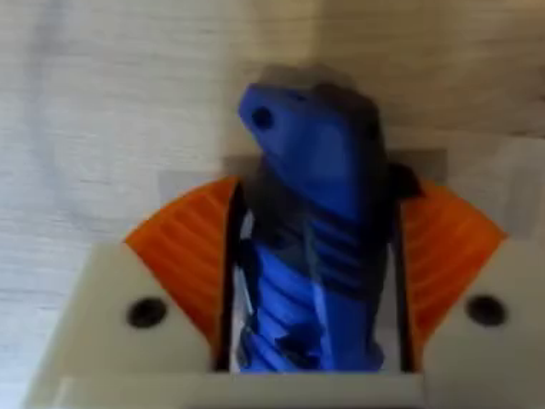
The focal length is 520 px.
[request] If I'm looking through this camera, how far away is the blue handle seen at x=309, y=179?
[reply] 18.4 centimeters.
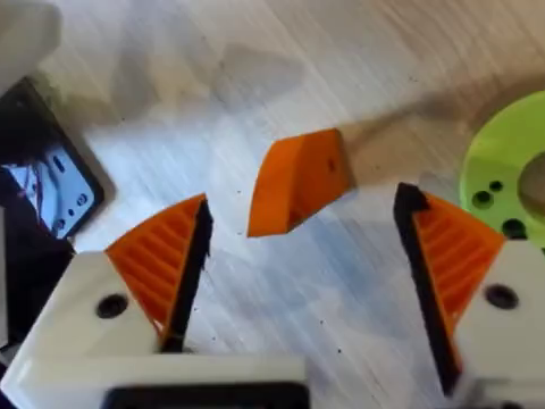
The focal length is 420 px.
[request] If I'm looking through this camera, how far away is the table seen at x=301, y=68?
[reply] 25.2 centimeters.
